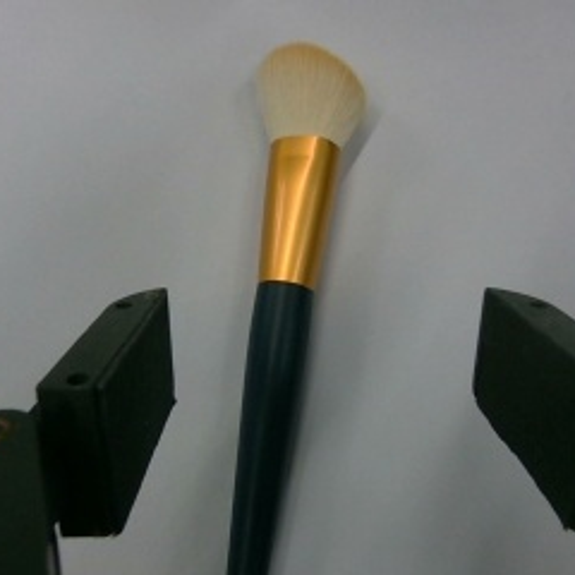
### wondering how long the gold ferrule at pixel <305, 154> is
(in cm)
~4.5 cm.

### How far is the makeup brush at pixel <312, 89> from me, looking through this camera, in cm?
~16.2 cm.

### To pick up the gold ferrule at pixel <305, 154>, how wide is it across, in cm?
~2.0 cm.

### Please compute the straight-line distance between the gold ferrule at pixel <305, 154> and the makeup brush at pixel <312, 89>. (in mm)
~21 mm.

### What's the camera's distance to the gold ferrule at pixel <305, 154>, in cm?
~15.9 cm.

